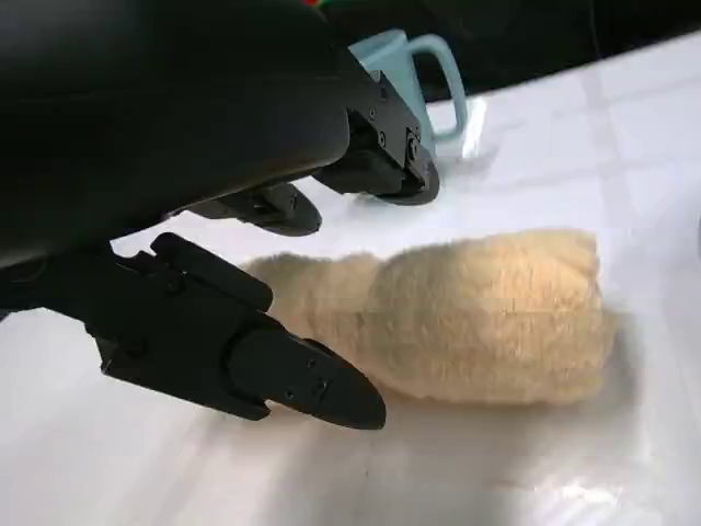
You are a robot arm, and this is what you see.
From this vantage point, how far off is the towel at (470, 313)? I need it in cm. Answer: Its depth is about 12.9 cm.
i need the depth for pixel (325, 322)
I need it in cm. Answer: Somewhere near 15.6 cm.
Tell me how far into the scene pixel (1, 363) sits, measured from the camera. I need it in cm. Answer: It's 44.5 cm away.
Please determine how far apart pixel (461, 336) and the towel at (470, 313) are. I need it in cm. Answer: roughly 0.8 cm
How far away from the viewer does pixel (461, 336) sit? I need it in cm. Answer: About 13.2 cm from the camera.
